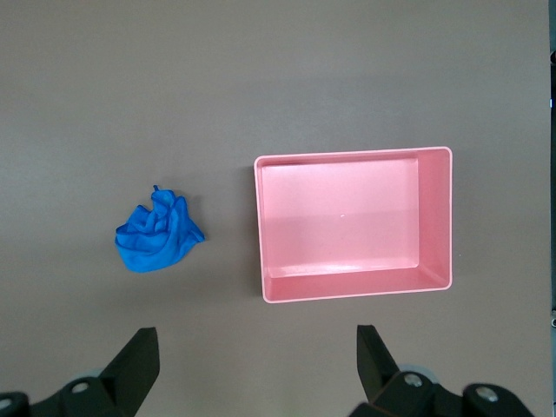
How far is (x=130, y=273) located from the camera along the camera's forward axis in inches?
25.23

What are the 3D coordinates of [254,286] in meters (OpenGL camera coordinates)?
(-0.051, -0.148, -0.653)

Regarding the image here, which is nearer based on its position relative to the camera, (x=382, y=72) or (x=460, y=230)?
(x=382, y=72)

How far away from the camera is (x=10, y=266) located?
0.626m

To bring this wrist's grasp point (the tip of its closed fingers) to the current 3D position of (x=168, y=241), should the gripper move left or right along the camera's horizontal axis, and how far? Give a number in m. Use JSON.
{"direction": "left", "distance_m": 0.190}

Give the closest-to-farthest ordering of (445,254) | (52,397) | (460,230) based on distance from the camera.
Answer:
(52,397) → (445,254) → (460,230)

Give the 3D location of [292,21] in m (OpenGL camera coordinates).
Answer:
(0.022, 0.336, -0.595)

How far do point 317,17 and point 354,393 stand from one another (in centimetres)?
73.2

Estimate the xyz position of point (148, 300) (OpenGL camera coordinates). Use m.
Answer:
(-0.254, -0.175, -0.648)

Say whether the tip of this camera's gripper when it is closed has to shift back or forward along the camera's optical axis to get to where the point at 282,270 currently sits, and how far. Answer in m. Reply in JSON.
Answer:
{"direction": "forward", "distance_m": 0.487}

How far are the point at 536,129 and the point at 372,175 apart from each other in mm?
330

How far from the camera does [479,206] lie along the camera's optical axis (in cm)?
65.2

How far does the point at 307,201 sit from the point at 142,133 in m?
0.328

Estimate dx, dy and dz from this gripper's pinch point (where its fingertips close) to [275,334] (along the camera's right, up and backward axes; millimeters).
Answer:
(2, -188, -502)

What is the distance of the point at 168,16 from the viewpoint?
585 mm

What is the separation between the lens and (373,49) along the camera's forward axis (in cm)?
60.8

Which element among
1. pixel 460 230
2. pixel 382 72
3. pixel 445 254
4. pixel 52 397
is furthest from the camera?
pixel 460 230

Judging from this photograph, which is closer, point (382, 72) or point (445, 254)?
point (445, 254)

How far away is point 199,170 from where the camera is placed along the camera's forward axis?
62.2 cm

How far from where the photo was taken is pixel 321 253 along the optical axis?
649mm

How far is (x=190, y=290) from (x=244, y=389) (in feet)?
0.765

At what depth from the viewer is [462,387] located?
698mm

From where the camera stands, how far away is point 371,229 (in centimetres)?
64.7

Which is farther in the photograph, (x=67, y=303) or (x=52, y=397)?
(x=67, y=303)

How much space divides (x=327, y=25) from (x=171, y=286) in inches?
22.20

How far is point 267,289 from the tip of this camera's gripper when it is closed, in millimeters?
429

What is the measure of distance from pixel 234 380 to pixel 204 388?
6.3 cm
